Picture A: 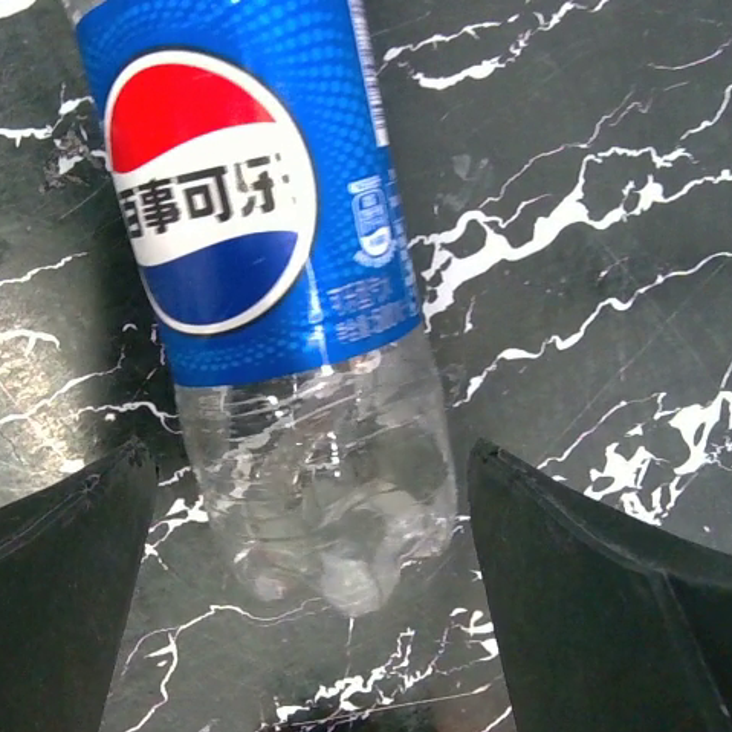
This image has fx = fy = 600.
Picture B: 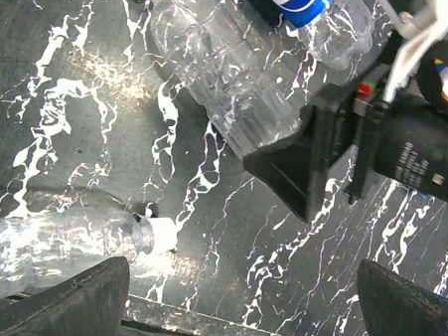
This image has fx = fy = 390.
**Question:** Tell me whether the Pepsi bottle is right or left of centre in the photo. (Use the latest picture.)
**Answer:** Right.

